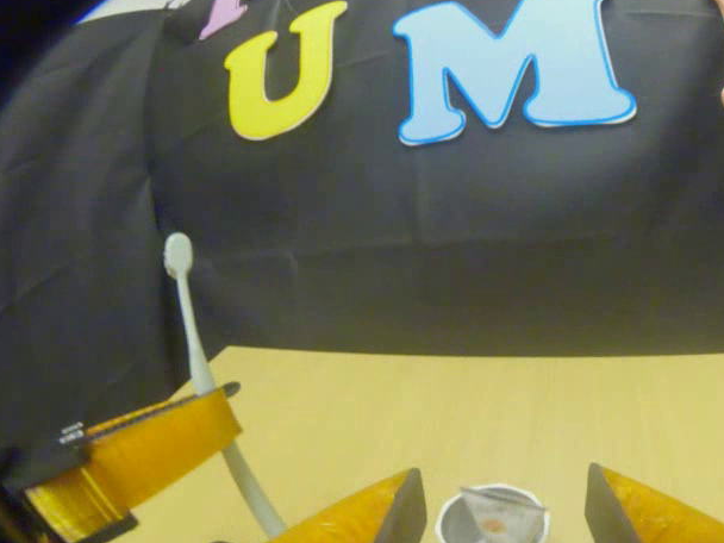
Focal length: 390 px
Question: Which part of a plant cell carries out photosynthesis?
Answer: The chloroplast

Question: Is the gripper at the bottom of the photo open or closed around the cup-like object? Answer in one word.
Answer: Open

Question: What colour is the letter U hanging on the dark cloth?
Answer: The letter U is yellow.

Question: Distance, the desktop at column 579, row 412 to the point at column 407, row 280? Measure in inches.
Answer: 14.2 inches

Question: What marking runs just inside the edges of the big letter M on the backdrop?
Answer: A darker blue outline

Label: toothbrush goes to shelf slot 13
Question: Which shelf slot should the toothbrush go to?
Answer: The toothbrush should go to shelf slot 13.

